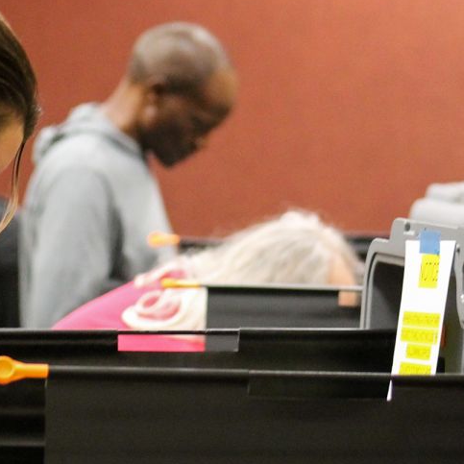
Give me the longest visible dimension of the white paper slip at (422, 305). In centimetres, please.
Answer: 16 centimeters
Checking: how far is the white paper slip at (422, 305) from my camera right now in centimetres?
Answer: 184 centimeters
